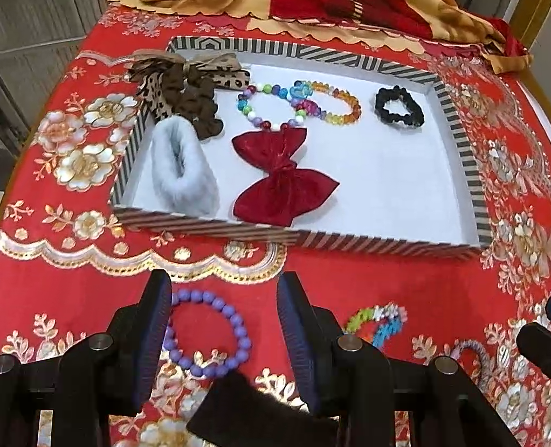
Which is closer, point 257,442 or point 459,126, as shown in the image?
point 257,442

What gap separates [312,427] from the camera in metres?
0.19

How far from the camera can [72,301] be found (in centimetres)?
22.5

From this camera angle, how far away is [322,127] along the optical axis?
0.33 m

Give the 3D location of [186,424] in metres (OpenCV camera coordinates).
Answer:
(-0.058, 0.146, 0.201)

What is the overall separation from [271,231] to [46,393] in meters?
0.19

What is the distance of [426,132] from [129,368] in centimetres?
37.7

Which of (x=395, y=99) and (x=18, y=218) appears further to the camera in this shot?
(x=395, y=99)

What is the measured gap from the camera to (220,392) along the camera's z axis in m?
0.20

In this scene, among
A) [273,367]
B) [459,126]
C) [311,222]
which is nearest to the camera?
[273,367]

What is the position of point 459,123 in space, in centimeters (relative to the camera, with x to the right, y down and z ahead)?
(20.9, -10.5, 31.7)

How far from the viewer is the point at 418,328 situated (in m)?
0.25

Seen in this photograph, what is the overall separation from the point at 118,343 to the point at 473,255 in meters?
0.29

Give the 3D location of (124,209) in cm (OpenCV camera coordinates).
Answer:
(-11.2, -0.9, 22.9)

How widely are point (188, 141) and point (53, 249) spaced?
0.497 ft

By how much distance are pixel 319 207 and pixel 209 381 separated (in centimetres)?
16.7

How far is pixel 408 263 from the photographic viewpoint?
0.28 meters

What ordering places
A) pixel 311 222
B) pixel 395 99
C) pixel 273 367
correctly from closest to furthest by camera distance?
pixel 273 367 → pixel 311 222 → pixel 395 99

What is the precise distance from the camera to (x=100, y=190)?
0.27m

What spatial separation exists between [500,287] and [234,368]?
0.27 meters

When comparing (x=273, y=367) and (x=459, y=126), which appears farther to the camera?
(x=459, y=126)

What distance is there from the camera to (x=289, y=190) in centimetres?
26.7

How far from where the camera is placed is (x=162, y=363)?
217 mm
